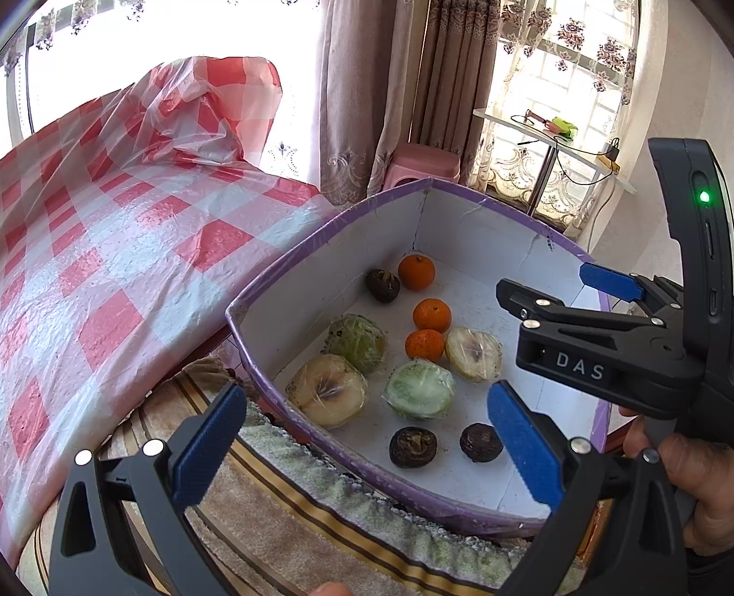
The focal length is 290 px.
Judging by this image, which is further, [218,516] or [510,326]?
[510,326]

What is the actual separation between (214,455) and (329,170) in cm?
116.7

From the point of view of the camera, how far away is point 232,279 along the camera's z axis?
0.20 m

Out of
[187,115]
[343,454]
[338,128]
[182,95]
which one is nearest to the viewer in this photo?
[343,454]

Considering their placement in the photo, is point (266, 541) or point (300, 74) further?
point (300, 74)

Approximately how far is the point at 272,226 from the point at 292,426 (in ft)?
0.56

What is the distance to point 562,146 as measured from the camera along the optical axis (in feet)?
2.59

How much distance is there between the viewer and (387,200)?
1.001 ft

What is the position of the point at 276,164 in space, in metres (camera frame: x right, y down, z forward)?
(-0.354, -0.523, 1.026)

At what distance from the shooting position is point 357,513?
0.371ft

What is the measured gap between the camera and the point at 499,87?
3.643ft

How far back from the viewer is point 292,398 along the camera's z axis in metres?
0.22

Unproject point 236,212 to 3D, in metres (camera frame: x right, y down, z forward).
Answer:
(-0.125, -0.083, 0.256)

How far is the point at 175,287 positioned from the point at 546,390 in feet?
1.22

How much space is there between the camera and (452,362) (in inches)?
10.43

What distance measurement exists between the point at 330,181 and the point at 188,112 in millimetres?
866

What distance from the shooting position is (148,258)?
204 mm
